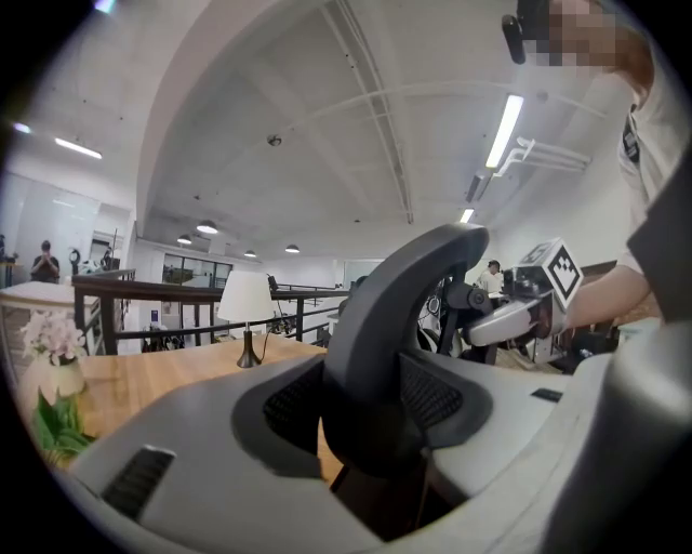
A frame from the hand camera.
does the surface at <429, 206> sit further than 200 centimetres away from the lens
Yes.
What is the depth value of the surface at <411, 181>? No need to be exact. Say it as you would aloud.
Three hundred nine centimetres.
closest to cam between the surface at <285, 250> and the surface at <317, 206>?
The surface at <317, 206>.
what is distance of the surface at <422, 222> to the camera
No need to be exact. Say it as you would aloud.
Five hundred five centimetres.
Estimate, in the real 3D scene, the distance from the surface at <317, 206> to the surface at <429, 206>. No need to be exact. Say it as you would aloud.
Three hundred sixteen centimetres.
